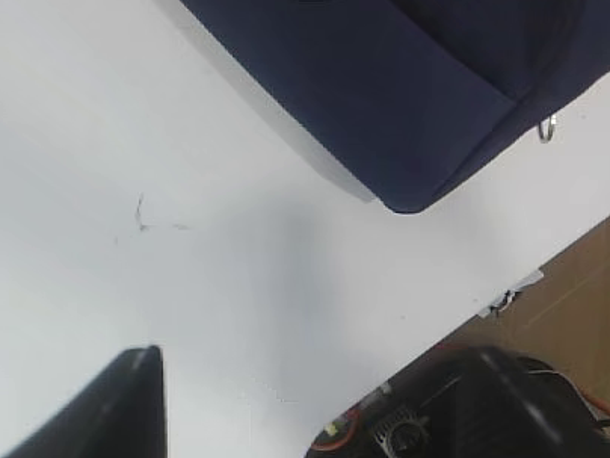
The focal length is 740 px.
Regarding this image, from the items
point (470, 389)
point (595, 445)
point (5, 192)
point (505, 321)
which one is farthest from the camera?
point (505, 321)

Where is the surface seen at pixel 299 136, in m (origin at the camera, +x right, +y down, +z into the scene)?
(-0.003, -0.054, 0.432)

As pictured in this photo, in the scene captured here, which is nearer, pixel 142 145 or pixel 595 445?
pixel 595 445

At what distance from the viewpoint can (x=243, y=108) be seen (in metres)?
0.43

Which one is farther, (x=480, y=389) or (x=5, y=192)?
(x=5, y=192)

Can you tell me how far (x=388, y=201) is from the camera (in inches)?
15.56

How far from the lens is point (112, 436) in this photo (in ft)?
0.30

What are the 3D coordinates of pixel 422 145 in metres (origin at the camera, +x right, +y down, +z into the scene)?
(0.056, -0.040, 0.352)

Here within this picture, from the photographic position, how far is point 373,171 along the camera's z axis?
0.38 m

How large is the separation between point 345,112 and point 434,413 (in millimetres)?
769

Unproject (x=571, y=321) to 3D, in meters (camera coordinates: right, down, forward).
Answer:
(0.435, 0.150, 1.229)

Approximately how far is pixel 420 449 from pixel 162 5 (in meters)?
0.76

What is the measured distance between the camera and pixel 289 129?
1.416 feet

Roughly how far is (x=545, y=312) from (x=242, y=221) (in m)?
0.92

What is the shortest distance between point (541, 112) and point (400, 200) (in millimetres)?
93

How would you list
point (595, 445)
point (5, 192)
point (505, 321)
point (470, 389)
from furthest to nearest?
1. point (505, 321)
2. point (5, 192)
3. point (470, 389)
4. point (595, 445)

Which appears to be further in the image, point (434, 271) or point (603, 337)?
point (603, 337)

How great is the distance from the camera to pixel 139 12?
0.43m

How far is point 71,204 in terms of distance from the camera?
0.41m

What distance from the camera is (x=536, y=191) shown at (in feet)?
1.47

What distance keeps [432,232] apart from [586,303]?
2.951 feet

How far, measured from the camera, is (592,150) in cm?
45.9

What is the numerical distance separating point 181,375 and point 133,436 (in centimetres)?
30.7
